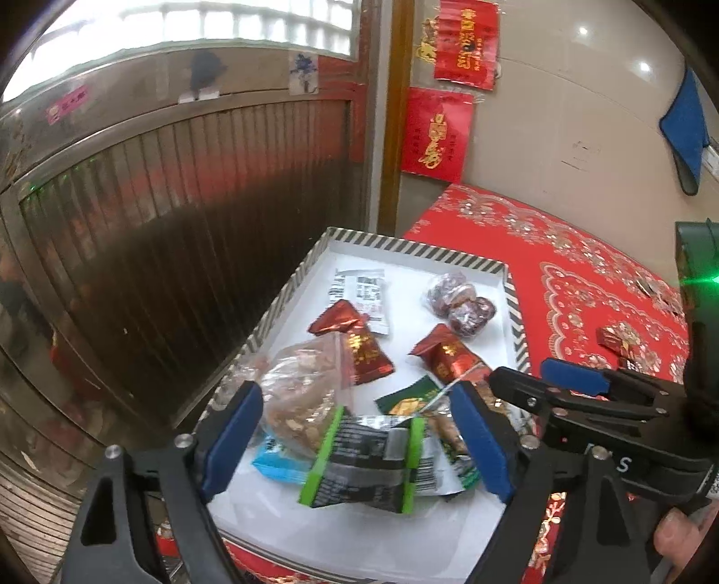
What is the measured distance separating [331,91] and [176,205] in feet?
1.174

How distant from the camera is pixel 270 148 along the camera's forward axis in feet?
1.189

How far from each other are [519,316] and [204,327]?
0.419 metres

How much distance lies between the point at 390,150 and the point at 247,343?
65.4cm

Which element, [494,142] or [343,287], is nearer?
[343,287]

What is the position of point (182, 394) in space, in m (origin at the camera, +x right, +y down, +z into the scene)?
(-0.278, 0.137, 0.365)

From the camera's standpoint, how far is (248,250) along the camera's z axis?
41.6 centimetres

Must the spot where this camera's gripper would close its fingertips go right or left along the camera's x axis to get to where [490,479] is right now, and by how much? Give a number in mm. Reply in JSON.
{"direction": "right", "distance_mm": 42}

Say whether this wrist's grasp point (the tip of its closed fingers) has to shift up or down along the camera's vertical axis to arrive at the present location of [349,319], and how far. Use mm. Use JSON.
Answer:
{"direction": "up", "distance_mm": 27}

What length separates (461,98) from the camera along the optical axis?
1.677ft

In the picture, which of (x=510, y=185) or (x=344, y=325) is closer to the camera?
(x=344, y=325)

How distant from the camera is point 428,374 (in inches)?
8.85

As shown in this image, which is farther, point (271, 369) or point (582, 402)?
point (271, 369)

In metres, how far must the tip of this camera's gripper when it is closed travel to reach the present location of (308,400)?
0.039

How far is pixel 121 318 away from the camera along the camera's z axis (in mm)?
241

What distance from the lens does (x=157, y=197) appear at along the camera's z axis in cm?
23.8

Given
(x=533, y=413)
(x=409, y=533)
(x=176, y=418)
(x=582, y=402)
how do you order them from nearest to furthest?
1. (x=582, y=402)
2. (x=533, y=413)
3. (x=409, y=533)
4. (x=176, y=418)

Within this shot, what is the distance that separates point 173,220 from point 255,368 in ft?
0.777

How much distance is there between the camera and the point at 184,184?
26.5 centimetres

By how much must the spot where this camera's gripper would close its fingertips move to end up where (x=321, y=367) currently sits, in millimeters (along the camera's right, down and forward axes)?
(-21, 1, 37)

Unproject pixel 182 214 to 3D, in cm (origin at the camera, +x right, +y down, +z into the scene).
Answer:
(-21.6, -11.8, 28.1)

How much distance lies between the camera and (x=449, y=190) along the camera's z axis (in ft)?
1.918

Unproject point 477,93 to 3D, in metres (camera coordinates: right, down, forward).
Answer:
(0.309, -0.545, 0.486)

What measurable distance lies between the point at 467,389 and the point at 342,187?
59.5 centimetres

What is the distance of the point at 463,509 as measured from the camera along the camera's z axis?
5.59 inches

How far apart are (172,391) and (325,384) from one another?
1.096ft

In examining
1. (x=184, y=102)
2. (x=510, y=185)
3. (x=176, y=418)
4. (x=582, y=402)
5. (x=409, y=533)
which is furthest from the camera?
(x=510, y=185)
